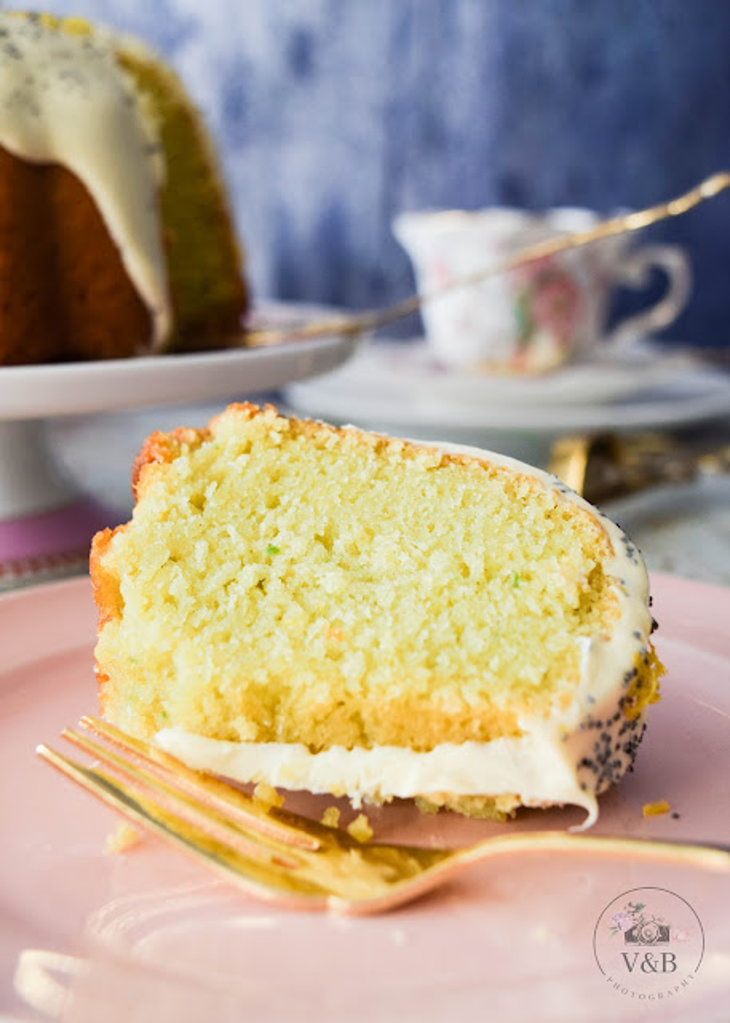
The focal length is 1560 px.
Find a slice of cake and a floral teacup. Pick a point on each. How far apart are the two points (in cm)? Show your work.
Slice of cake: at (374, 620), depth ≈ 26.7 cm
Floral teacup: at (534, 290), depth ≈ 53.4 cm
Offset in the image plane ≈ 11.0 cm
Depth offset = 53.4 − 26.7 = 26.7 cm
Total distance = √(offset in the image plane² + depth offset²) = √(11.0² + 26.7²) = 28.9 cm
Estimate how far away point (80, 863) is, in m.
0.24
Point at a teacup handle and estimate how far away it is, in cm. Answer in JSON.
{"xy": [641, 278], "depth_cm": 58.7}
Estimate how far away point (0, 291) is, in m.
0.38
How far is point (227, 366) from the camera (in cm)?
36.7
